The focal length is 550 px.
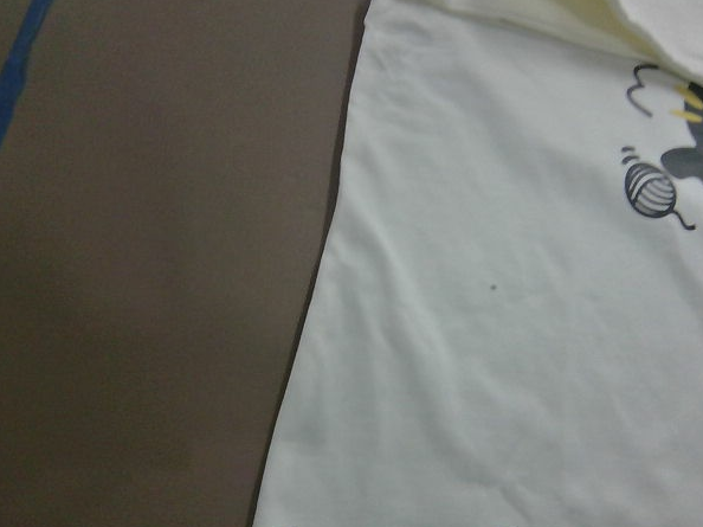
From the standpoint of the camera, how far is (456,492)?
0.223 meters

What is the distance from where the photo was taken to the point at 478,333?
0.240 metres

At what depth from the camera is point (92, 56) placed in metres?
0.227

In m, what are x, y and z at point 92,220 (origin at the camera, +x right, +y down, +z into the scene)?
(-0.099, -0.016, 0.213)

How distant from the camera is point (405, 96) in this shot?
0.259 meters

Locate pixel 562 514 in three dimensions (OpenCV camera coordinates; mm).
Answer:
(89, 105, 229)

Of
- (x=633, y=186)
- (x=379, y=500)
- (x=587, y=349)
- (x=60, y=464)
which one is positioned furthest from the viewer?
(x=633, y=186)

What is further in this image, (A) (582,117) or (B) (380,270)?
(A) (582,117)

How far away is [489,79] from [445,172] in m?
0.057

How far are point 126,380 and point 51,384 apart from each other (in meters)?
0.025

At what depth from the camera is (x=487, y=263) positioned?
0.814 ft

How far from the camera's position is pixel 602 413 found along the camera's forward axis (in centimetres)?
24.3

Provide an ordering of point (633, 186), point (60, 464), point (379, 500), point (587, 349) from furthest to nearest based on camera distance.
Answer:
point (633, 186)
point (587, 349)
point (379, 500)
point (60, 464)

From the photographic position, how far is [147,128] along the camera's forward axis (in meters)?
0.226

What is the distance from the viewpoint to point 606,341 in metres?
0.252

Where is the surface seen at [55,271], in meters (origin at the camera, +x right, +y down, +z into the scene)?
(-0.110, 0.003, 0.206)

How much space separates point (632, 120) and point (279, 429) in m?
0.234

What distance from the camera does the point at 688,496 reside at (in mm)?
238

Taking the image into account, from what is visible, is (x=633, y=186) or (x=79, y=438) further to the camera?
(x=633, y=186)

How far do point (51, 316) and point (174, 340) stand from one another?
44 millimetres

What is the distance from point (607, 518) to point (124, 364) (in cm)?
20.6

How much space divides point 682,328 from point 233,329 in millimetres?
210
